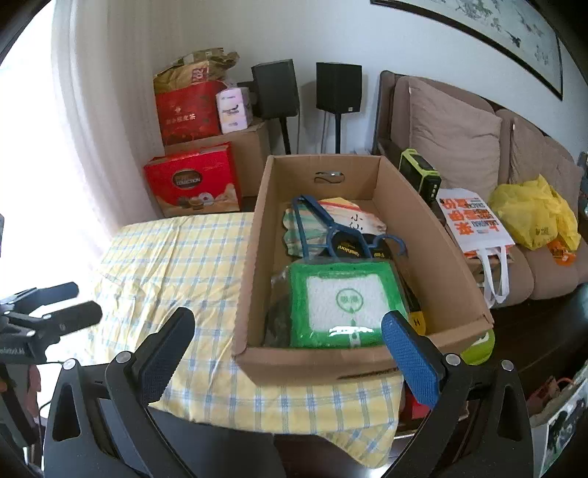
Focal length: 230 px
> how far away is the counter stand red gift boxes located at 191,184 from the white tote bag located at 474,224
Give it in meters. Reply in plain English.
As the crow flies, the white tote bag located at 474,224 to the counter stand red gift boxes located at 191,184 is 0.906 m.
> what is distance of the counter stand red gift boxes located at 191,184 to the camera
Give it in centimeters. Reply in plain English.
Along the camera's viewing axis, the counter stand red gift boxes located at 191,184 is 70.6 cm out.
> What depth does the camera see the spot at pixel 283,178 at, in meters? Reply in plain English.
The camera is separated from the spot at pixel 283,178 by 0.448 m.
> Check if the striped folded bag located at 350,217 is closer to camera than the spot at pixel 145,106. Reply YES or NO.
YES
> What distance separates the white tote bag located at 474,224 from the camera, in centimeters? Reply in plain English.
The distance from the camera to the white tote bag located at 474,224 is 48.9 cm.
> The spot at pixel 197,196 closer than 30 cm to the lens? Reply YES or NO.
NO
